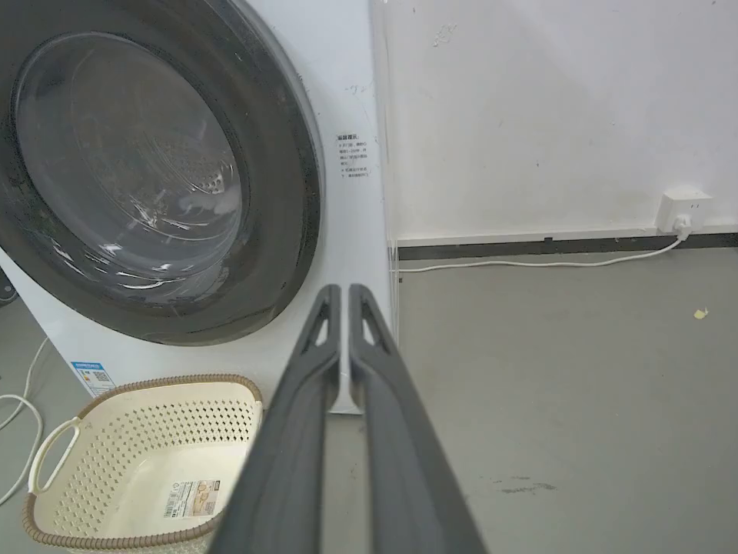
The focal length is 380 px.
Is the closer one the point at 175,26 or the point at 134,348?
the point at 175,26

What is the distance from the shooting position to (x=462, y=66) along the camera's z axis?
822mm

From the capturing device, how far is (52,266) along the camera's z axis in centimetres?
48.1

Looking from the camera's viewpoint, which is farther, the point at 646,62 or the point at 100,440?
the point at 646,62

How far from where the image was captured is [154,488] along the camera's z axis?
22.96 inches

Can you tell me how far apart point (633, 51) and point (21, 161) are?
1.097 meters

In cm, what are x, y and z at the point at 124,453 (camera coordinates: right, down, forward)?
(-41.3, 30.0, 59.5)

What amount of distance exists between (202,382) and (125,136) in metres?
0.376

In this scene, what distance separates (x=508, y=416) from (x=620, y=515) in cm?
19.4

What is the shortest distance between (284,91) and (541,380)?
0.663m

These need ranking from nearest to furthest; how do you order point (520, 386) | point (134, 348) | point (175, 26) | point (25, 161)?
point (175, 26), point (25, 161), point (134, 348), point (520, 386)

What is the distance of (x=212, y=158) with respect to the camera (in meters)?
0.445

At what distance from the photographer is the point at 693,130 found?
87.4 centimetres

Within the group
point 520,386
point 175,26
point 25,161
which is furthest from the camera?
point 520,386

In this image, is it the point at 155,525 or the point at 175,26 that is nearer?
the point at 175,26

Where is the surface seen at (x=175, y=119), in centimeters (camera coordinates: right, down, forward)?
(-22.8, -18.6, 42.1)

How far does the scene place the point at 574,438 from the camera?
0.628 metres

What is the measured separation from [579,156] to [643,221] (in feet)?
0.855

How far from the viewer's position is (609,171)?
3.048 ft

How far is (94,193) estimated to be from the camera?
1.616 ft

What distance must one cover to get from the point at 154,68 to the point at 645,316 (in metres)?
0.980

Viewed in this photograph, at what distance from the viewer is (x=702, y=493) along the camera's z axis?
1.777 ft

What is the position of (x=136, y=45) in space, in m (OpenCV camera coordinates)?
(-0.228, -0.227, 0.341)
